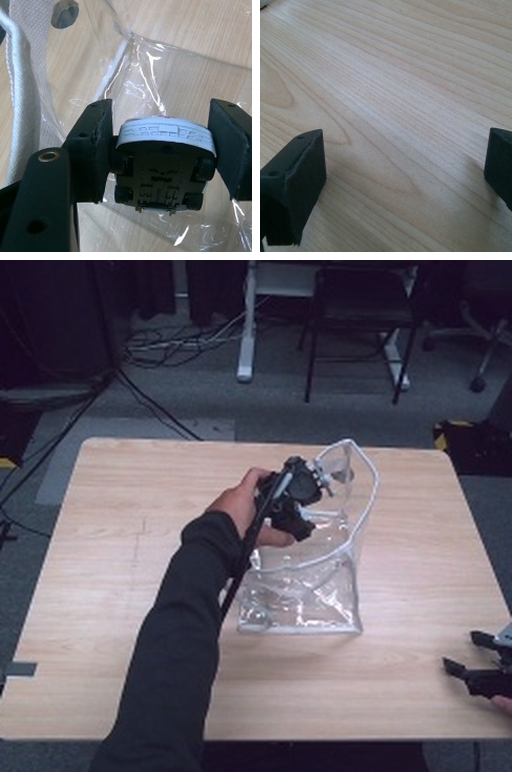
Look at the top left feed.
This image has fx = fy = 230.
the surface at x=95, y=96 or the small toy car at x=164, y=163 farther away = the surface at x=95, y=96
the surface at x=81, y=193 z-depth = 8.5 cm
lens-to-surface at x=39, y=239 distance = 4.8 cm
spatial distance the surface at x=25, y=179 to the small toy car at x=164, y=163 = 5.4 cm
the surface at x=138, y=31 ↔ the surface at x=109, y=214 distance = 21.9 cm
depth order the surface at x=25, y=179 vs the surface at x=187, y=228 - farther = the surface at x=187, y=228
